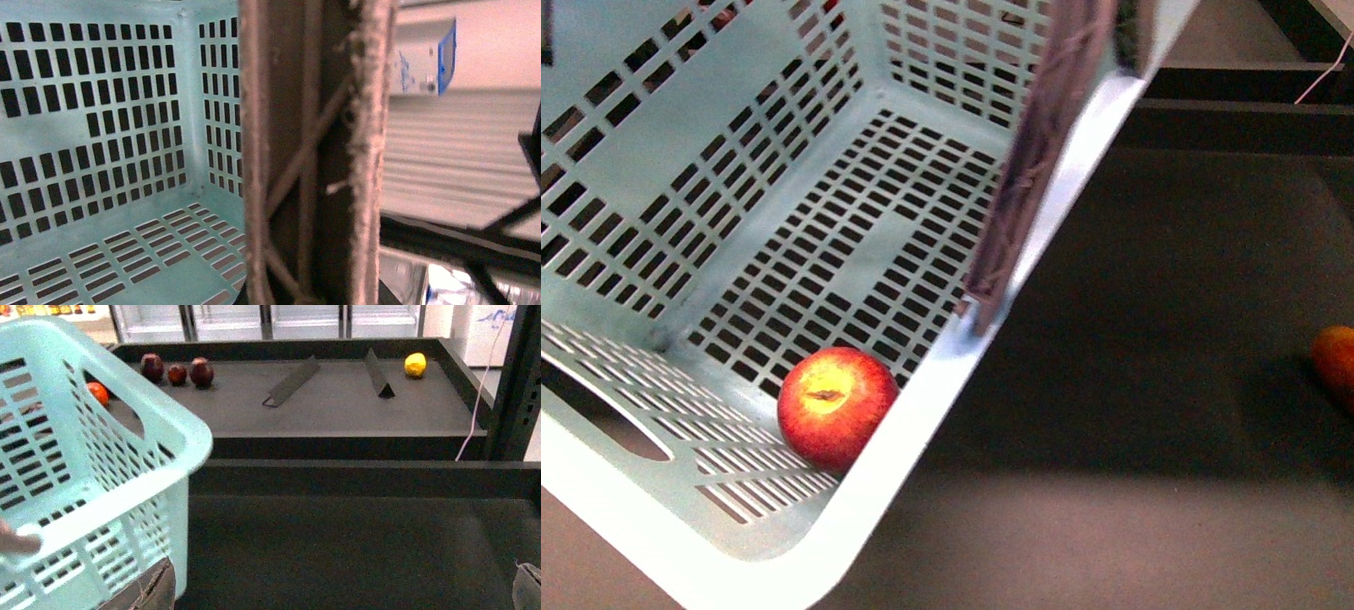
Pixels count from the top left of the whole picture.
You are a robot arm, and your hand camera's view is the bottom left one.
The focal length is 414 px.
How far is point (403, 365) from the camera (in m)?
1.45
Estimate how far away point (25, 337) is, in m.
0.39
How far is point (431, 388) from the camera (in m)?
1.25
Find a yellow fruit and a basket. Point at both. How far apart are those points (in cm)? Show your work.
Yellow fruit: at (414, 365), depth ~ 130.9 cm
Basket: at (82, 490), depth ~ 51.5 cm
Difference in the image plane ~ 72.9 cm
Depth difference = 130.9 - 51.5 = 79.4 cm
Straight-line distance = sqrt(difference in the image plane**2 + depth difference**2) = sqrt(72.9**2 + 79.4**2) = 107.8 cm
